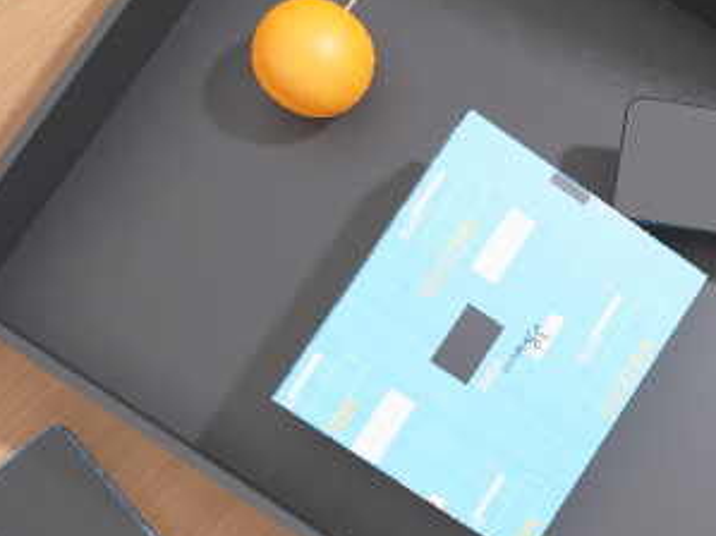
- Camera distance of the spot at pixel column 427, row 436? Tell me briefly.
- 86.1 cm from the camera.
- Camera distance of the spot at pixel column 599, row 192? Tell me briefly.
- 95.5 cm from the camera.
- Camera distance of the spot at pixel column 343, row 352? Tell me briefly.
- 86.1 cm from the camera.
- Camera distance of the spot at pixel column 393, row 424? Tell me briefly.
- 86.0 cm from the camera.
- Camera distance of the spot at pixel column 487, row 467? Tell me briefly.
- 86.3 cm from the camera.
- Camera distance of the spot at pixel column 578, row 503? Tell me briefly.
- 91.8 cm from the camera.
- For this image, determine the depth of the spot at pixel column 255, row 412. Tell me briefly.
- I'd estimate 95.5 cm.
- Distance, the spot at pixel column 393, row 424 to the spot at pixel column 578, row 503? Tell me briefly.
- Roughly 13.4 cm in a straight line.
